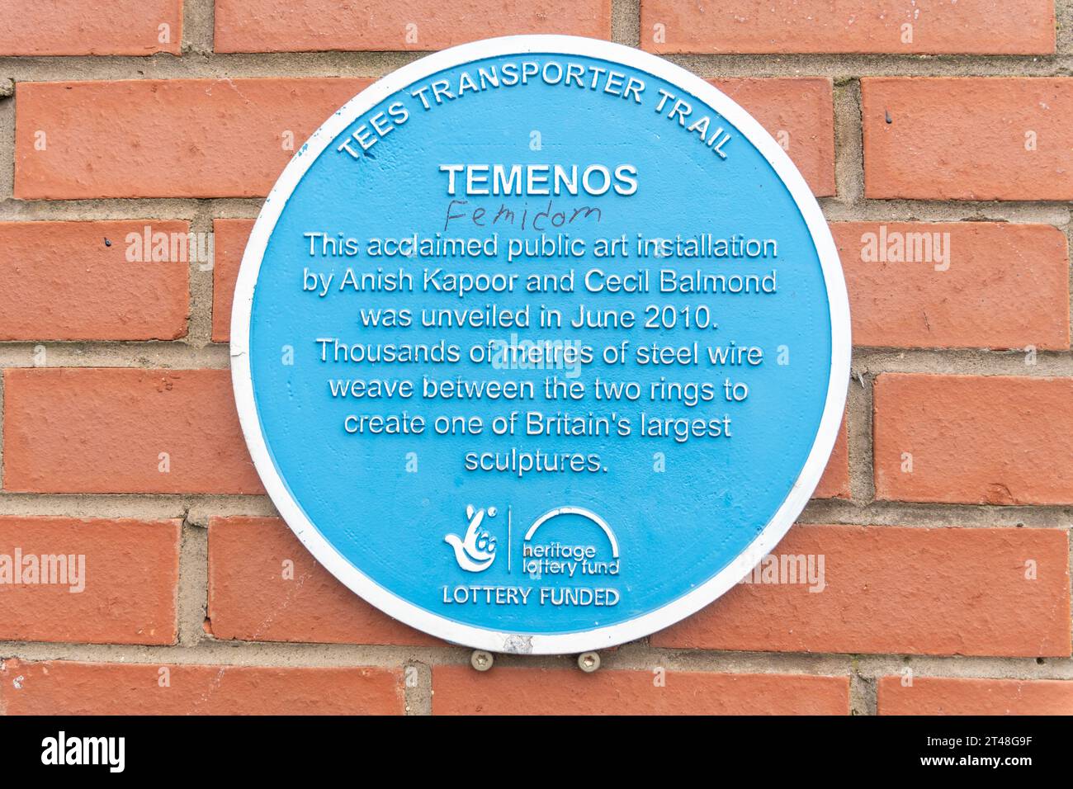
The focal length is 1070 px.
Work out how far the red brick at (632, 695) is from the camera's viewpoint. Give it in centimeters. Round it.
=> 55
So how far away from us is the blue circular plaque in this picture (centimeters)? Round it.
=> 55
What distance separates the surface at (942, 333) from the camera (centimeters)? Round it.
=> 56
